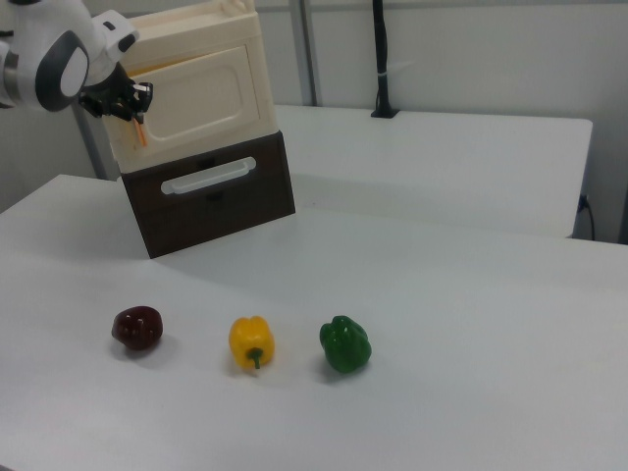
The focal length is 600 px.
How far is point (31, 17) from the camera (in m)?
0.78
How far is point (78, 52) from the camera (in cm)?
82.5
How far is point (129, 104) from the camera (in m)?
1.04
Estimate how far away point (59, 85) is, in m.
0.80
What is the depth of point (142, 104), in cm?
105.2
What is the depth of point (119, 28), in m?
0.93
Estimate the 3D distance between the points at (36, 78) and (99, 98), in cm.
19.9
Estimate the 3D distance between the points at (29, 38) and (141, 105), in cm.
28.2
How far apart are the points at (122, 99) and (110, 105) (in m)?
0.04
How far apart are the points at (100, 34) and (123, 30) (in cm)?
4.3
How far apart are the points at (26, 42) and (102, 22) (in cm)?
17.8
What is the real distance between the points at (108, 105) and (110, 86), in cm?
8.3
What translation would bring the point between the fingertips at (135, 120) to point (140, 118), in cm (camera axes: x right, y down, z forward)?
1.4, 0.0, -1.8
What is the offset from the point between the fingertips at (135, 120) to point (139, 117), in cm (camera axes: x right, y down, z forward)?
1.4, -0.1, -2.1
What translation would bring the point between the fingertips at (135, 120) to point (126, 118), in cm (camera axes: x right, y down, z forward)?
-1.1, 0.1, -2.5
